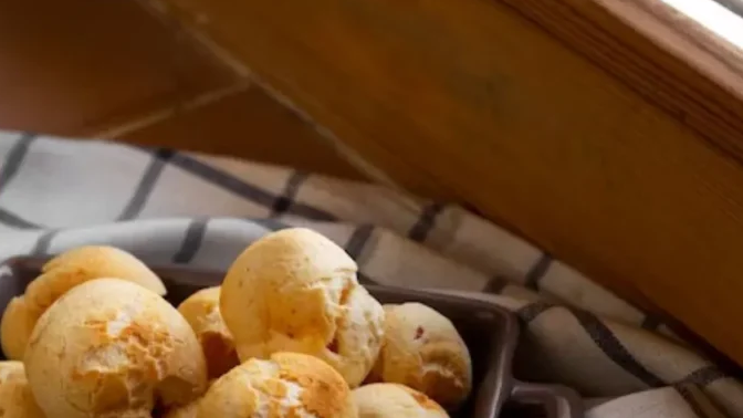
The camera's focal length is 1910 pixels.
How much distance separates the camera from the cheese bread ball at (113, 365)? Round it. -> Seen from the camera, the cheese bread ball at (113, 365) lies at a depth of 0.49 m.
